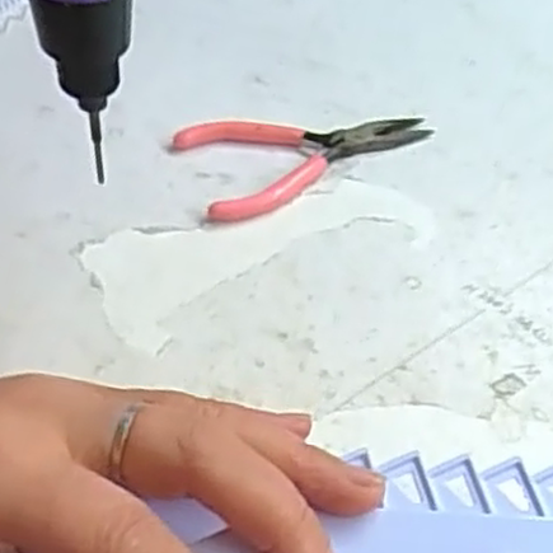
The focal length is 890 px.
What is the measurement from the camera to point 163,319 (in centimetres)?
35.8

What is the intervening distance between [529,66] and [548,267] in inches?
6.00

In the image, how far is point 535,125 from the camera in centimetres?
44.2

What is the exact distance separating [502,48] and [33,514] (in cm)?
37.5

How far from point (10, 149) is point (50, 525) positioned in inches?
10.37

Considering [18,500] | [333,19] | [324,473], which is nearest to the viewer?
[18,500]

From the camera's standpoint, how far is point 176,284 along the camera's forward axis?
37.1 centimetres

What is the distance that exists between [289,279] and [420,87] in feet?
0.485

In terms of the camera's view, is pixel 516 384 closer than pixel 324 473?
No

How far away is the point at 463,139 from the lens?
43.4 centimetres

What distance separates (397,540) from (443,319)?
0.130 metres

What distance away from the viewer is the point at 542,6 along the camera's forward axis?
519 mm

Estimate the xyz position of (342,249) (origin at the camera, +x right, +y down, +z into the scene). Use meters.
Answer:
(0.029, -0.012, 0.388)

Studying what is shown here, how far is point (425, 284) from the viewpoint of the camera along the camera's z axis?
371 mm

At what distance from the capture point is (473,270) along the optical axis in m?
0.375

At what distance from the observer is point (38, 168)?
1.406ft

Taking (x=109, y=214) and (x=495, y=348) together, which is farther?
(x=109, y=214)

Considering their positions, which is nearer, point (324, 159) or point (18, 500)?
point (18, 500)

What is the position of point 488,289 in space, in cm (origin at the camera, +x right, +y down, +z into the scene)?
(8.9, 0.5, 36.7)

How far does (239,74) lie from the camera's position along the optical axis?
475mm

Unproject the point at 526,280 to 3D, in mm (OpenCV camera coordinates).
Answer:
(106, 2, 371)

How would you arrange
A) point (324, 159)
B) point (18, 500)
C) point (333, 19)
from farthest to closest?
1. point (333, 19)
2. point (324, 159)
3. point (18, 500)

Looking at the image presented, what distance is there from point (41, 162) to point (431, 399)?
0.217m
